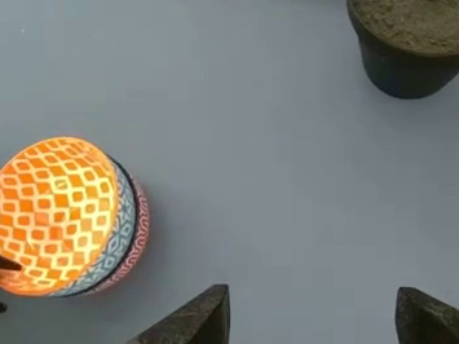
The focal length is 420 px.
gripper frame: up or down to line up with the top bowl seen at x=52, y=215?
down

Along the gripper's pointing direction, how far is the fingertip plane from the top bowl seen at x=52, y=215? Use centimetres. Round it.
19 centimetres

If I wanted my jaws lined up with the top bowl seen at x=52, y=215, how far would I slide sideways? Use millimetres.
left 175 millimetres

